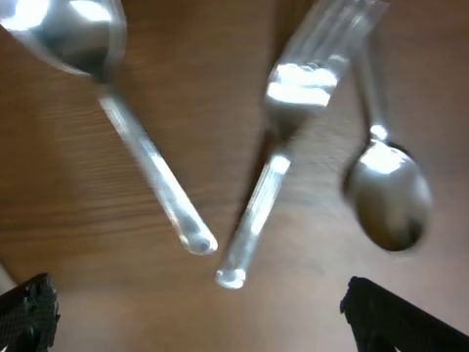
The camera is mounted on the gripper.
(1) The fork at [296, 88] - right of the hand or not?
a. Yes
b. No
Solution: a. Yes
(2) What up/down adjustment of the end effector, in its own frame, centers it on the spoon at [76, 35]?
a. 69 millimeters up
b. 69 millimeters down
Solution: a. 69 millimeters up
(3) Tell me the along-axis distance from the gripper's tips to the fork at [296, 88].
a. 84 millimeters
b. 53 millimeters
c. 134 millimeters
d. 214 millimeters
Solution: a. 84 millimeters
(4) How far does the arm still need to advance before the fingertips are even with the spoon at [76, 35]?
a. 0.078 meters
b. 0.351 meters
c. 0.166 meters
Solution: a. 0.078 meters
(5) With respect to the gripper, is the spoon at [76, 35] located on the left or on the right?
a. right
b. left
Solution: b. left
